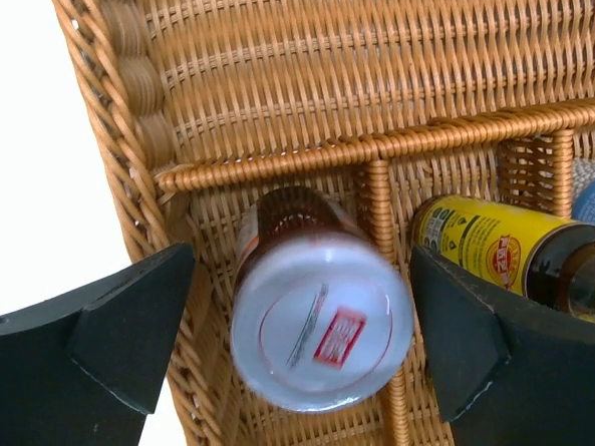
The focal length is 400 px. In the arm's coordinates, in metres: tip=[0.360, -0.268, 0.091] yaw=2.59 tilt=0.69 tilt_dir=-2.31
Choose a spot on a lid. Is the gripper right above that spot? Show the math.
Lid: at (324, 318)
Spot straight below the gripper: (299, 253)
Offset right in the image ≈ 0.006 m
Offset up in the image ≈ -0.013 m
Image right, in the arm's axes = (cos(yaw), sin(yaw)) = (cos(2.59), sin(2.59)) = (-0.852, 0.524)
Image up, in the arm's axes = (-sin(yaw), cos(yaw)) = (-0.524, -0.852)
Move = offset right × image right + offset up × image up = 0.006 × (-0.852, 0.524) + (-0.013) × (-0.524, -0.852) = (0.002, 0.014) m
New position = tip + move = (0.360, -0.268) + (0.002, 0.014) = (0.362, -0.254) m
Length of the move = √(0.002² + 0.014²) = 0.014 m
Lined up (within 0.02 m)? 0.014 < 0.02, so yes
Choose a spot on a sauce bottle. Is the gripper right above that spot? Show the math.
Sauce bottle: at (567, 265)
Spot straight below the gripper: (299, 253)
Offset right in the image ≈ 0.075 m
Offset up in the image ≈ 0.008 m (as if seen from straight overhead; perspective puts the point's pixel below the landing spot)
Image right, in the arm's axes = (cos(yaw), sin(yaw)) = (cos(2.59), sin(2.59)) = (-0.852, 0.524)
Image up, in the arm's axes = (-sin(yaw), cos(yaw)) = (-0.524, -0.852)
Move = offset right × image right + offset up × image up = 0.075 × (-0.852, 0.524) + 0.008 × (-0.524, -0.852) = (-0.068, 0.032) m
New position = tip + move = (0.360, -0.268) + (-0.068, 0.032) = (0.292, -0.236) m
Length of the move = √((-0.068)² + 0.032²) = 0.075 m
Lined up (within 0.02 m)? 0.075 ≥ 0.02, so no
